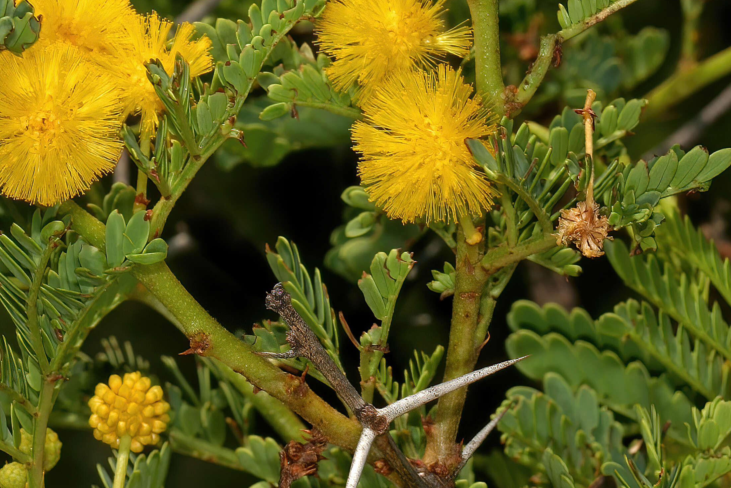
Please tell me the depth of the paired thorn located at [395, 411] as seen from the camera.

9.2 cm.

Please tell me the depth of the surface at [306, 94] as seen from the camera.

10.2 cm.

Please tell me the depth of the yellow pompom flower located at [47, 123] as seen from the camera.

9.1 cm.

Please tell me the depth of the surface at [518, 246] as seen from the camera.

9.8 cm.

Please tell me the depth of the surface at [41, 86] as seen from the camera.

9.1 cm.

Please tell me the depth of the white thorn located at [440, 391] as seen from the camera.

9.1 cm.

